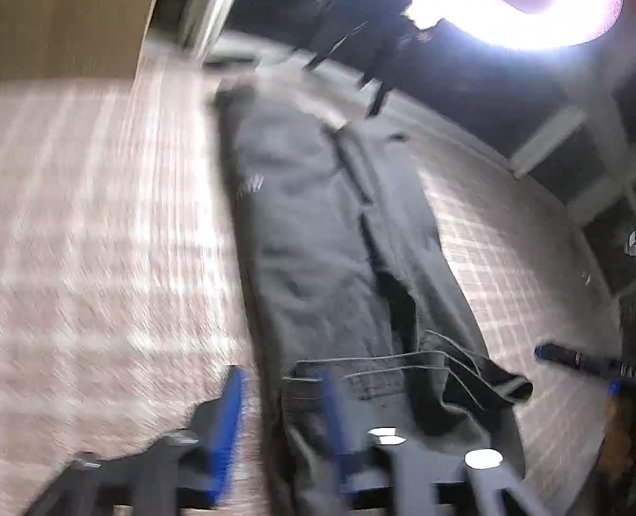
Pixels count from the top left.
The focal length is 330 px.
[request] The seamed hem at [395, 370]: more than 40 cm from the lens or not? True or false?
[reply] False
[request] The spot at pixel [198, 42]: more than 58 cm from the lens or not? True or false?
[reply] False
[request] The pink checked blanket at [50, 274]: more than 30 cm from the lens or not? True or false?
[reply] False
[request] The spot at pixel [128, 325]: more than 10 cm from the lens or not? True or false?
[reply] True
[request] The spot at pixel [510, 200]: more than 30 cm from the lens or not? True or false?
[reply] True
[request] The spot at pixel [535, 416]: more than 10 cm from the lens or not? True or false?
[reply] True
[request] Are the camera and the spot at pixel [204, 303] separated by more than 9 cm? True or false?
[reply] True
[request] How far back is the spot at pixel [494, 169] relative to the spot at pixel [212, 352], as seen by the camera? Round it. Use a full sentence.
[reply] Taking the spot at pixel [212, 352] as the reference, the spot at pixel [494, 169] is farther away by 53 cm.
